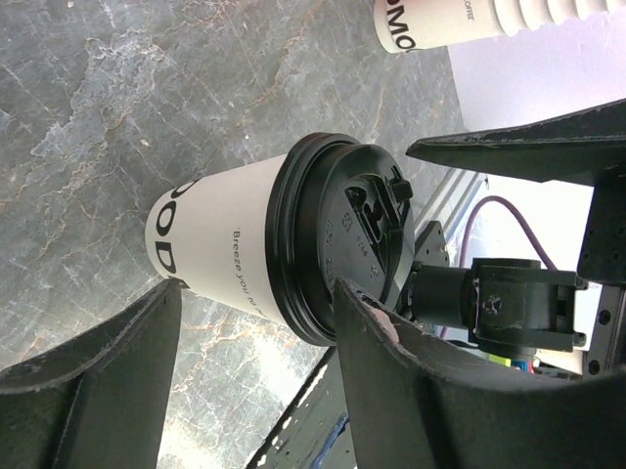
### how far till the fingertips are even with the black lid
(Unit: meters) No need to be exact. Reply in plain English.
Approx. 0.03 meters.

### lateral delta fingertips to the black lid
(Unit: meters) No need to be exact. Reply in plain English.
Approximately 0.03 meters right.

